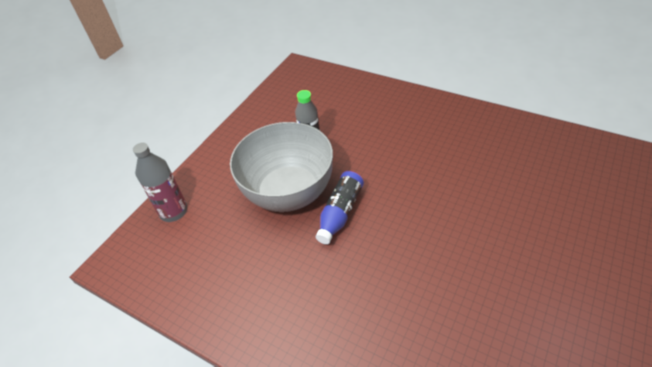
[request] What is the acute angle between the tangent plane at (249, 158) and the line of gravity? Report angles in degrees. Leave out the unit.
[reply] 20
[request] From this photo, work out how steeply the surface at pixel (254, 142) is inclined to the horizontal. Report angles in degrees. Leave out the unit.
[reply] 83
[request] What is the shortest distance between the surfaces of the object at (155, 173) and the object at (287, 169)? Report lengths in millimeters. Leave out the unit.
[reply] 124
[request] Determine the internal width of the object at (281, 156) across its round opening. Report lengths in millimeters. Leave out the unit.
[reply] 218
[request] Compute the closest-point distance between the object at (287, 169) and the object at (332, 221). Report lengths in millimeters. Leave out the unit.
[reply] 19
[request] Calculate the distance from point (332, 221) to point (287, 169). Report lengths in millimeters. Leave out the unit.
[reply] 226
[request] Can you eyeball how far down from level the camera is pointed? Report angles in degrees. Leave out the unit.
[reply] 48
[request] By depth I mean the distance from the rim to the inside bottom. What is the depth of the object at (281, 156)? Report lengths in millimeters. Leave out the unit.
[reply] 102
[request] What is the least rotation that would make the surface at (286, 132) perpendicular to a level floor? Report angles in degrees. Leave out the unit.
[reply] 8
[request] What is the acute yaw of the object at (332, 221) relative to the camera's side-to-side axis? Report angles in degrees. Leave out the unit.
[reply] 67
